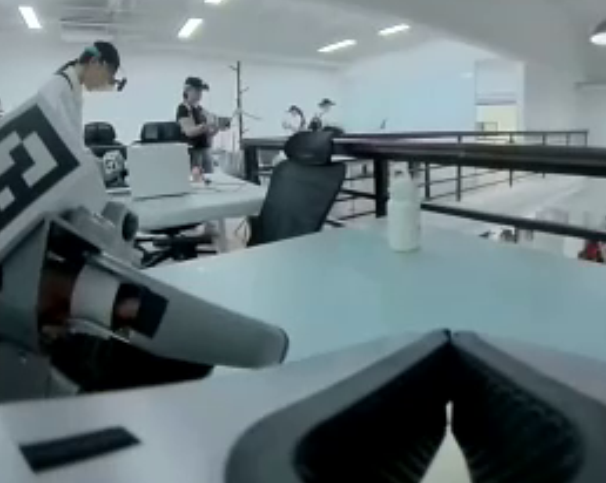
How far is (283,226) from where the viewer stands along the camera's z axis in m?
1.54

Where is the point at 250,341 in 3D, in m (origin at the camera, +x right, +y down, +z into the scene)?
(-0.026, 0.048, 0.185)

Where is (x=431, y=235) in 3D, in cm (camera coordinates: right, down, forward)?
(35.5, -0.8, 97.6)

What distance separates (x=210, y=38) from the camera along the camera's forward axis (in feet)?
18.94

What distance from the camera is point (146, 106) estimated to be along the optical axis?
5980 mm

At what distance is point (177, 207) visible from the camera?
168.5 centimetres

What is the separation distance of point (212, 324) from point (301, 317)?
48.7cm

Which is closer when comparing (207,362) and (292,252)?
(207,362)

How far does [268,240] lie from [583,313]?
129.3cm

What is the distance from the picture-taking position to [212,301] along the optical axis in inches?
29.38

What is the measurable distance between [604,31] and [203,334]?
459.8cm

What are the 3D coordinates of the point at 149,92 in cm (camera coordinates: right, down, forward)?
(-271.5, -230.9, 592.5)

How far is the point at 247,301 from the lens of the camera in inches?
28.85

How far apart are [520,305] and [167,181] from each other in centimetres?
172.5

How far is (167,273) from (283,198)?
0.78 m

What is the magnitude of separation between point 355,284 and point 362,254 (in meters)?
0.18

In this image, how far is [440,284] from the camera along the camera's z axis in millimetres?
686

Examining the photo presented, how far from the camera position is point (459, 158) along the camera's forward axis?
100.8 cm

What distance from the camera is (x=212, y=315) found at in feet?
0.58
